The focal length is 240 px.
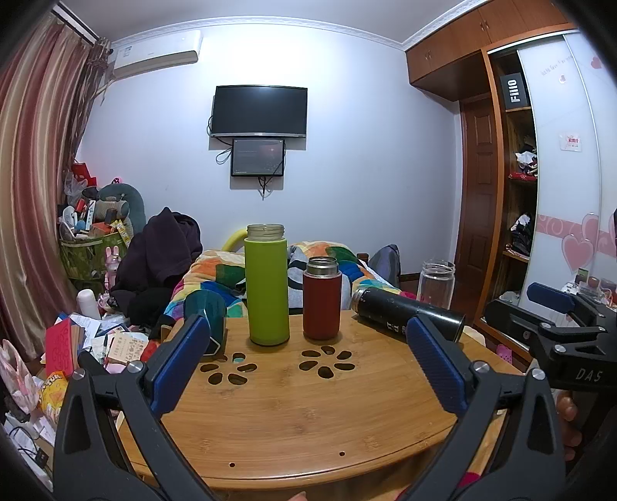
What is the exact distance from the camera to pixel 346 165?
193.0cm

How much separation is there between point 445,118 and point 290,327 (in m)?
2.779

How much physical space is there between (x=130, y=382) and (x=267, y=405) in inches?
8.36

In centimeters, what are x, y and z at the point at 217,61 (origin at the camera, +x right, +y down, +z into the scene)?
(-78.7, -162.5, 144.5)

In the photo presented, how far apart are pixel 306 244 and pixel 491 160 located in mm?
2068

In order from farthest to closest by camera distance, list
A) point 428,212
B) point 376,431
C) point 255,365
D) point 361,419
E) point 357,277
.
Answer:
point 428,212, point 357,277, point 255,365, point 361,419, point 376,431

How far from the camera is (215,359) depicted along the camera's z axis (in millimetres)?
299

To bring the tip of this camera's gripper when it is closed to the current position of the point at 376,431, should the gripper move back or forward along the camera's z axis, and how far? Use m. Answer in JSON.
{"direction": "forward", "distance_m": 0.049}

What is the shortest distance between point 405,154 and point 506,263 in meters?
1.361

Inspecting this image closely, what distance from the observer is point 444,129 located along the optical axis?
81.17 inches

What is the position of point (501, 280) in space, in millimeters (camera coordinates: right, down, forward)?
(1410, 229, 1297)

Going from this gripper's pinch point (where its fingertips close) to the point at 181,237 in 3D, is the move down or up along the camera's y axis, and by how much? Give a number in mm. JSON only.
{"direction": "up", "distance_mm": 89}

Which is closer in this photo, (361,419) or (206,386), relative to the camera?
(361,419)

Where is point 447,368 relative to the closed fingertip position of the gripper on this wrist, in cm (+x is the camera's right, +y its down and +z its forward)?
(5.1, 0.9, -6.2)

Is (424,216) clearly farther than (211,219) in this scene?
Yes

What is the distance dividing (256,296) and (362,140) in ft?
6.430

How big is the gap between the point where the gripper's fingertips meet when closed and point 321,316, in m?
0.237

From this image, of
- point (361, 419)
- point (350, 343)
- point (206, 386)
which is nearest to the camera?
point (361, 419)

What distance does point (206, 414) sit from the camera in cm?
19.4

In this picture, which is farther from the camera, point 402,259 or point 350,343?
point 402,259

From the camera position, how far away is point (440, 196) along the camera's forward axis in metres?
2.227

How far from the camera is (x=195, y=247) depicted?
1.035 meters

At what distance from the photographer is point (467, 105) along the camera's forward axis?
5.990 ft

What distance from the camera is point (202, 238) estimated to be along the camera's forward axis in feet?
5.929

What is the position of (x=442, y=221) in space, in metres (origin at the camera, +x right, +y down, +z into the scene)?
(1.468, -0.305, 2.302)

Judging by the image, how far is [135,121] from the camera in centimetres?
140.4

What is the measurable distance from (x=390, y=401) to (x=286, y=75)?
2.185 meters
